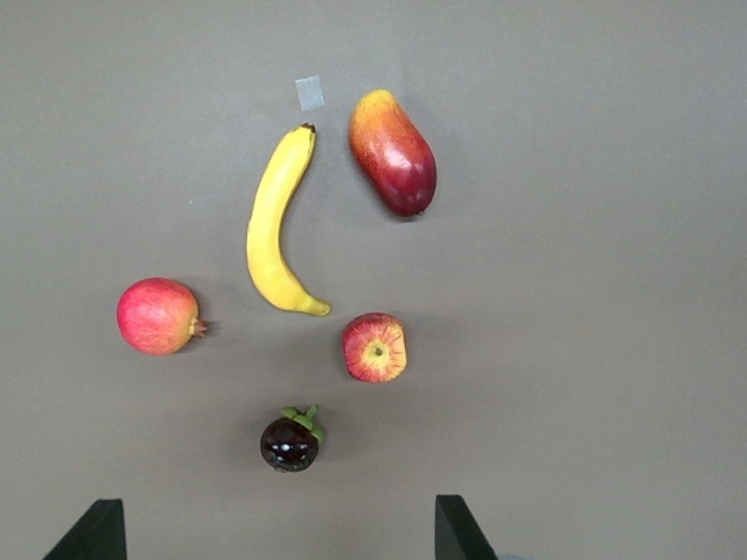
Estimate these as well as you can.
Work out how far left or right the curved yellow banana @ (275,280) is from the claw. 1.3 inches left.
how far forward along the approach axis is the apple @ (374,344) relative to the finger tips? Approximately 13.6 inches.
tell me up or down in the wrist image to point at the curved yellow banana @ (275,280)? Up.
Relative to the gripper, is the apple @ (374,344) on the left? Nope.
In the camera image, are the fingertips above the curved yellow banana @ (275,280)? Nope.
